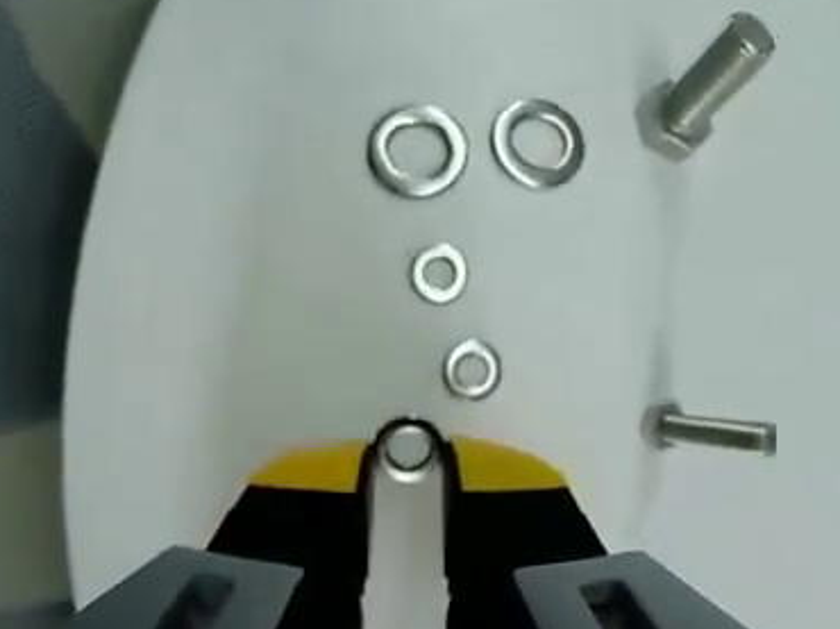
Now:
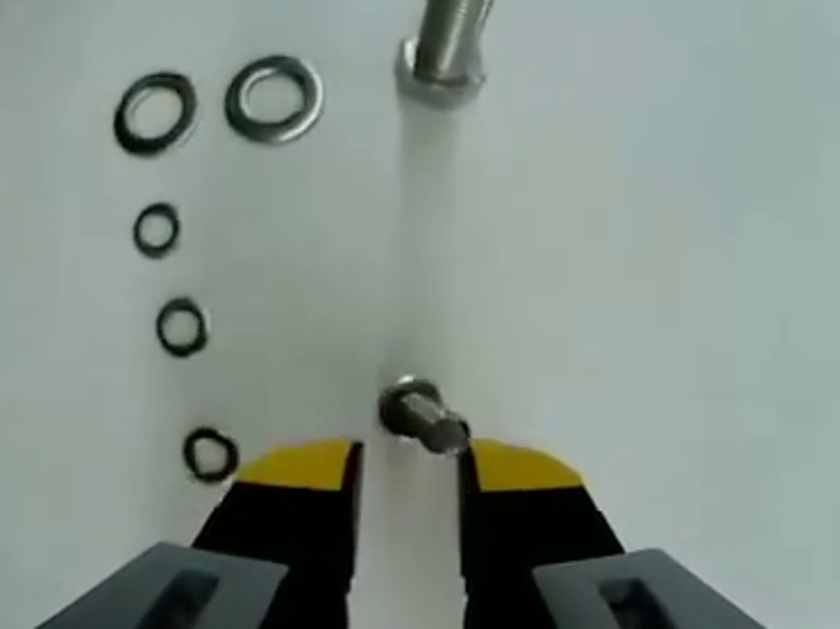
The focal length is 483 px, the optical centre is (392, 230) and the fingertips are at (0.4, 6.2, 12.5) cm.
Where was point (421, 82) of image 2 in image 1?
[666, 136]
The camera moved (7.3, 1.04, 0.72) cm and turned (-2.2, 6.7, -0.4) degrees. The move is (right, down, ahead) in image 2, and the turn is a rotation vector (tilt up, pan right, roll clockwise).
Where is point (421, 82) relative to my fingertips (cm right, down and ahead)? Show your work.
Same point in image 1: (666, 136)
Lens distortion: too large to triangulate
Estimated depth ≈ 16.4 cm
Right of the camera ≈ 1.0 cm
Down from the camera ≈ -5.2 cm
From the fingertips = (right, down, depth) − fingertips = (1.0, -5.2, 16.4) − (0.4, 6.2, 12.5) = (0.6, -11.4, 3.9) cm
If I closed now, would that point be between the fingertips? no
